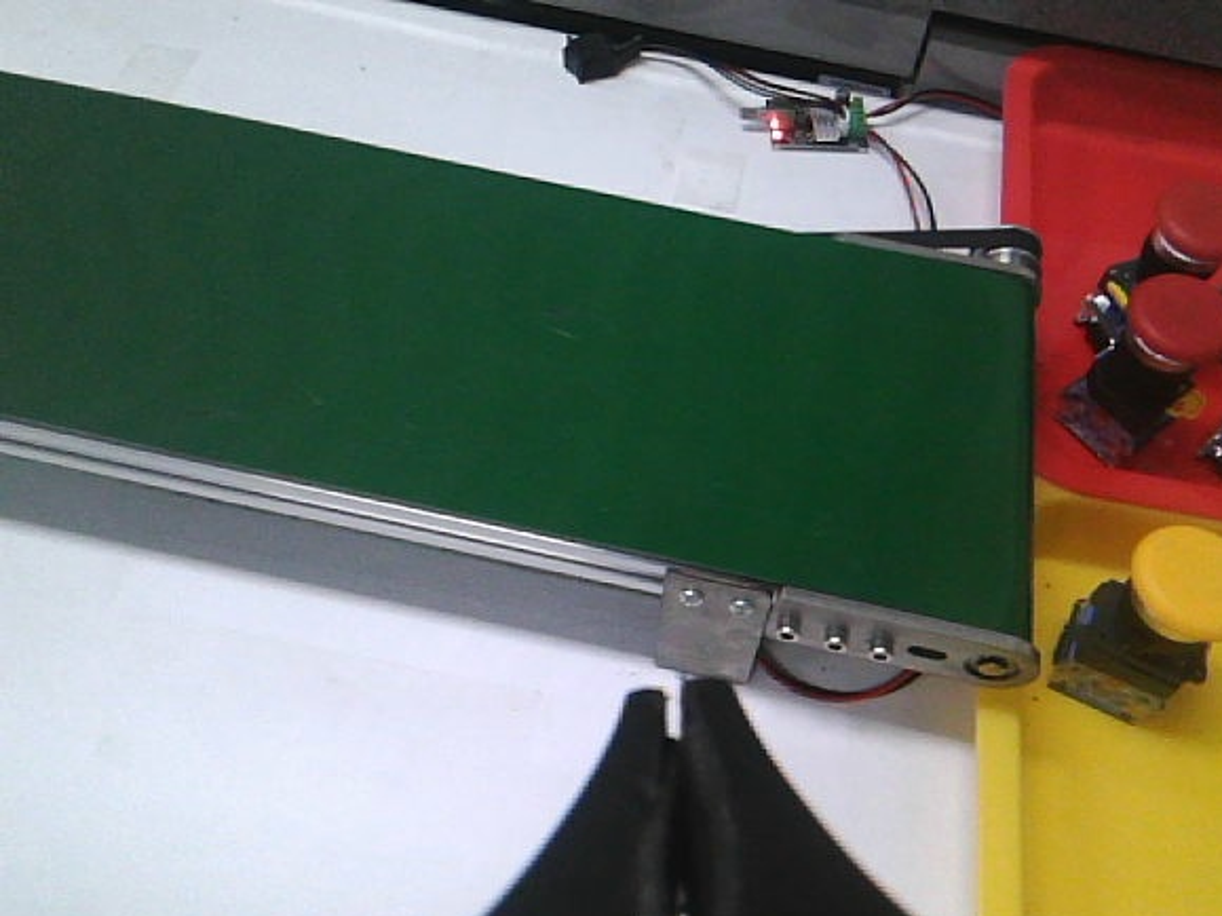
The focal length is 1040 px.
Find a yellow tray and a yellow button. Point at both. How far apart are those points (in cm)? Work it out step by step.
Yellow tray: at (1166, 870), depth ~ 33.9 cm
Yellow button: at (1197, 596), depth ~ 30.8 cm
Offset across the image ~ 9.2 cm
Depth offset = 33.9 - 30.8 = 3.1 cm
Total distance = sqrt(offset across the image**2 + depth offset**2) = sqrt(9.2**2 + 3.1**2) = 9.7 cm
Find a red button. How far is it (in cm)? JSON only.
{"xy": [1208, 222], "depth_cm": 39.2}
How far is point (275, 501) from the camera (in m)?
0.32
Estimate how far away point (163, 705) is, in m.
0.35
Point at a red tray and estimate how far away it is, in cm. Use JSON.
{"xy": [1104, 127], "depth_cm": 52.3}
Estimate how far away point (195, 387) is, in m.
0.33
